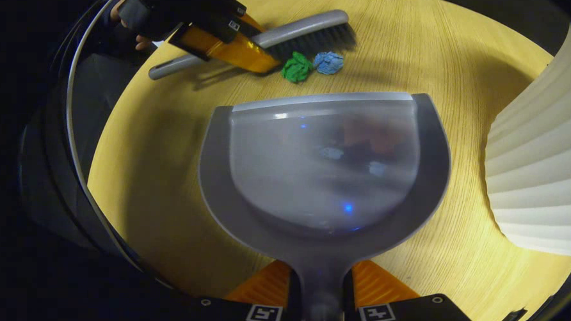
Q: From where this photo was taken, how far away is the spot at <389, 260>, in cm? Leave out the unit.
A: 13.8
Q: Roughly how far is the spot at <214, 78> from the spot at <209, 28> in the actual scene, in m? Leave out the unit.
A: 0.123
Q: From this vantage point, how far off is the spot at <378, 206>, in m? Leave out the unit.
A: 0.145
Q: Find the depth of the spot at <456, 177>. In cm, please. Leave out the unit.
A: 13.8
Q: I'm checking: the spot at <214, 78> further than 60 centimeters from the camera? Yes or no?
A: No.
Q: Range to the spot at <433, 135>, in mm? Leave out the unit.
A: 130
